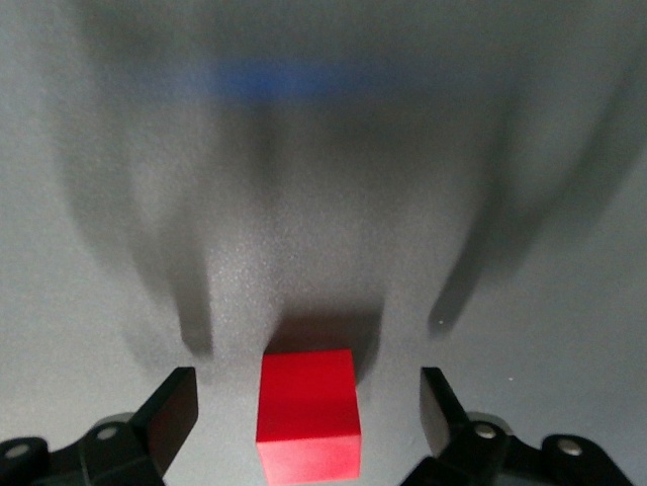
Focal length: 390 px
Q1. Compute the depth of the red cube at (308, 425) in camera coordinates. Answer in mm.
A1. Maybe 134 millimetres.

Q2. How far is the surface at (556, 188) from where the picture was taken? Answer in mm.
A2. I'd say 122 millimetres.

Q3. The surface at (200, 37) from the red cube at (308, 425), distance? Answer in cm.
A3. 12.1 centimetres

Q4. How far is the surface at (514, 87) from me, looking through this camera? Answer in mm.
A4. Roughly 104 millimetres.

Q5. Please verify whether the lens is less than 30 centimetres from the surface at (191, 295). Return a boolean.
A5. True

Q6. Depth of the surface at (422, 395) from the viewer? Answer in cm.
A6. Somewhere near 14.4 centimetres.

